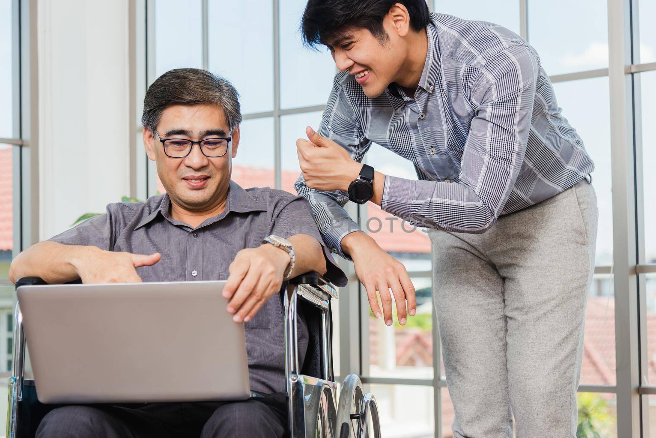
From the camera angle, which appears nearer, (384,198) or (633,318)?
(384,198)

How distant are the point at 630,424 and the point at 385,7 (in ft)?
6.04

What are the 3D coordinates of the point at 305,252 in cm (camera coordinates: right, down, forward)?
(-5, 7, 152)

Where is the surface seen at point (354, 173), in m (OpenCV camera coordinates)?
(0.06, -0.10, 1.47)

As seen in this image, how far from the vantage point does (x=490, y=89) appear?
1.49 meters

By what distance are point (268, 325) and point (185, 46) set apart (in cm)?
282

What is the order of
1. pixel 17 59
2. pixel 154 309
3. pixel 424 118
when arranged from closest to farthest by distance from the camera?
pixel 154 309, pixel 424 118, pixel 17 59

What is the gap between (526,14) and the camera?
2840mm

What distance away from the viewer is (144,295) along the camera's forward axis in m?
1.16

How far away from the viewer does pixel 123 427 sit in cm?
136

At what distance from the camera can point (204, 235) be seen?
5.68ft

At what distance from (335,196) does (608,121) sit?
1409mm

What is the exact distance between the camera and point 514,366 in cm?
165

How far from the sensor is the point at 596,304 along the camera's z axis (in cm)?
265

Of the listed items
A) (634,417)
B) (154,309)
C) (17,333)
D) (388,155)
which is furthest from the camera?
(388,155)

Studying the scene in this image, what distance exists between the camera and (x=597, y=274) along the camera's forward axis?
8.77ft

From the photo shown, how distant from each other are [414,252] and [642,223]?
38.6 inches

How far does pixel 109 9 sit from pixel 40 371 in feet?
10.8

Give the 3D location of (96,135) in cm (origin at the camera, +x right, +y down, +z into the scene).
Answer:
(-134, -48, 397)

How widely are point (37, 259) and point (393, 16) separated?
97cm

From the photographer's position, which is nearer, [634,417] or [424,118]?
[424,118]

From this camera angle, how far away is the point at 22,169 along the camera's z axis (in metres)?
3.77

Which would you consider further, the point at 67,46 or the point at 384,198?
the point at 67,46
